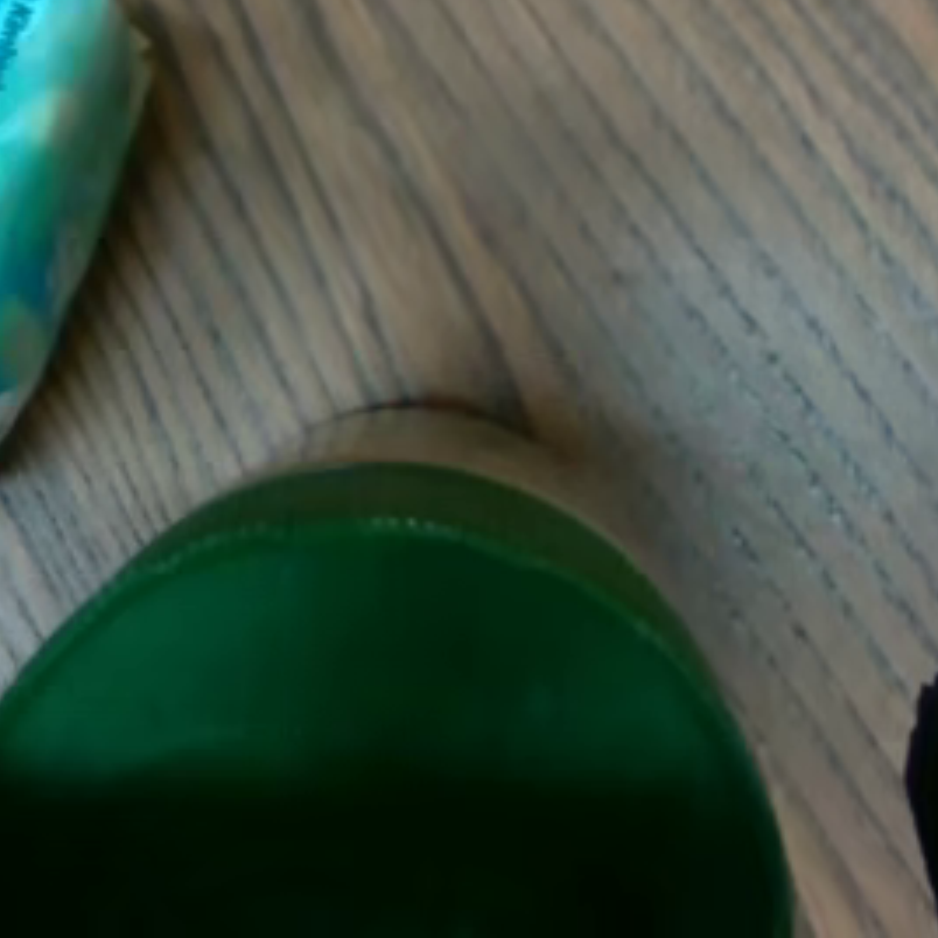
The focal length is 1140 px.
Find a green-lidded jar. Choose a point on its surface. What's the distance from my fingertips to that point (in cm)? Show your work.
Where the fingertips would meet: pixel (453, 721), depth ≈ 9.5 cm
Green-lidded jar: pixel (369, 726), depth ≈ 7.6 cm
Forward = object depth - fingertip depth = 7.6 - 9.5 = -1.9 cm
Right of the fingertips ≈ -0.6 cm
Down from the fingertips ≈ -0.7 cm
Straight-line distance = √(forward² + right² + down²) = √((-1.9)² + (-0.6)² + (-0.7)²) = 2.1 cm
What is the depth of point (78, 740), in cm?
7.7
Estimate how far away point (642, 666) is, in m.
0.077
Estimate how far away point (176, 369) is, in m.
0.168
